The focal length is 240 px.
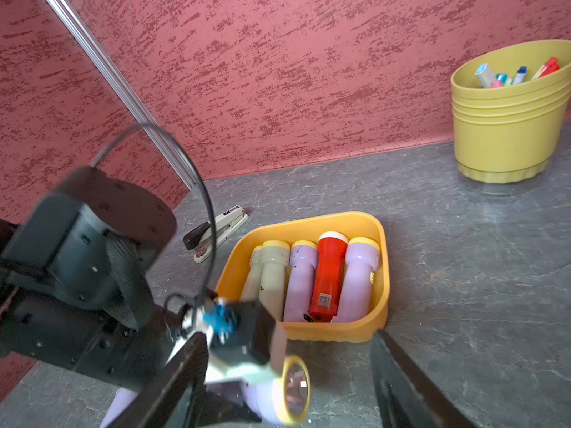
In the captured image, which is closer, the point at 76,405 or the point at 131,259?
the point at 131,259

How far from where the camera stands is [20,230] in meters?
0.138

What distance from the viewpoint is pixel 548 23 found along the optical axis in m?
0.348

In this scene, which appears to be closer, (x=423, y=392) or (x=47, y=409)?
(x=423, y=392)

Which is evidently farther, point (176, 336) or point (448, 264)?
point (448, 264)

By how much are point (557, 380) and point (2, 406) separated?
86.8 centimetres

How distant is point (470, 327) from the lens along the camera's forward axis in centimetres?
25.9

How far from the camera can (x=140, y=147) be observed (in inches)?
31.19

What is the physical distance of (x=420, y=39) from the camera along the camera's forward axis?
41.1 centimetres

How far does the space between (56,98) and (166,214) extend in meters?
0.722

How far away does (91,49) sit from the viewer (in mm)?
665

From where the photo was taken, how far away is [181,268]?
0.557 metres

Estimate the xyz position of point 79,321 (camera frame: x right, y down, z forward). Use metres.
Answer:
(-0.139, 0.068, 0.163)

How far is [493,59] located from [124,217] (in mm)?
463

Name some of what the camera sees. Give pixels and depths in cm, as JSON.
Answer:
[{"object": "shallow orange-yellow plastic tray", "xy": [340, 332], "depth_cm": 25.5}]

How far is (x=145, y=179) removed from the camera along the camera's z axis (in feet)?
2.647

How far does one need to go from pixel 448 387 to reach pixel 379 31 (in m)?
0.497

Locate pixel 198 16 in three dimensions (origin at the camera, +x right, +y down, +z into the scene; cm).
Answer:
(-19.0, -40.2, 51.8)
